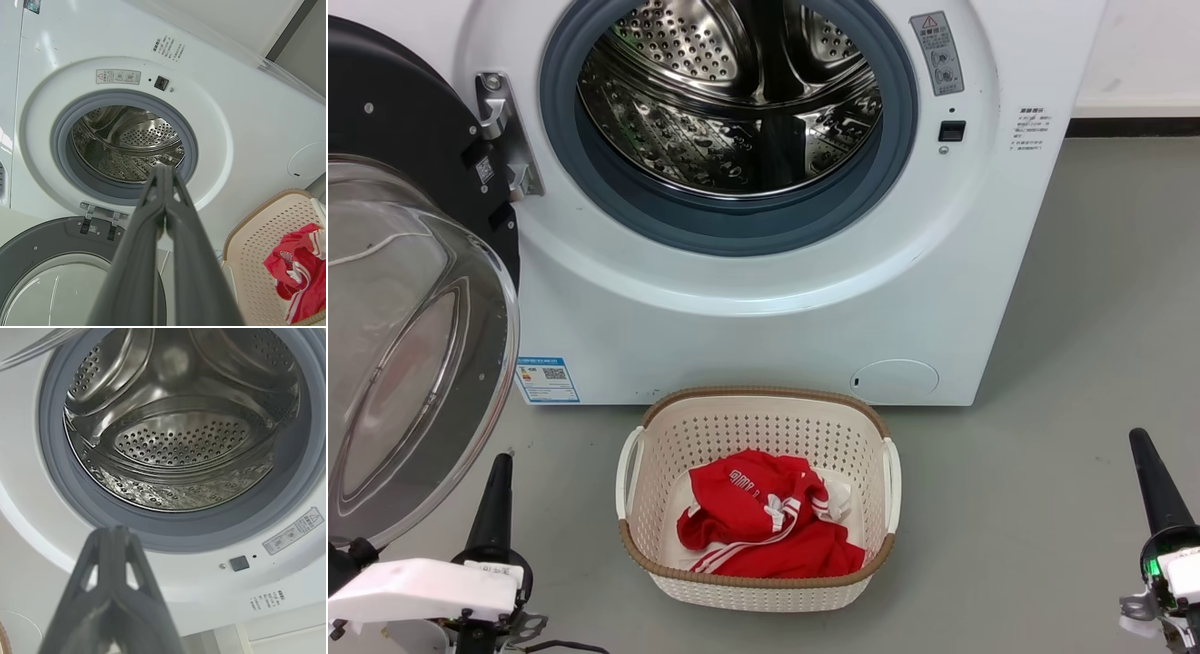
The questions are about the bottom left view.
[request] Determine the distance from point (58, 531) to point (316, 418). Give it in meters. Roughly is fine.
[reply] I get 0.35 m.
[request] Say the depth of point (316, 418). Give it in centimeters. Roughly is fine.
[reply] Roughly 46 cm from the viewpoint.
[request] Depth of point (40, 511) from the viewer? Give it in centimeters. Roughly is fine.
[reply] I'd say 53 cm.
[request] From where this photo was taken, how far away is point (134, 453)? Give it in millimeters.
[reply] Maybe 883 mm.
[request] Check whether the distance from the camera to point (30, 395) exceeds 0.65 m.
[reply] nope
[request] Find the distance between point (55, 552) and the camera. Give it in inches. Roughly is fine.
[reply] About 22 in from the camera.
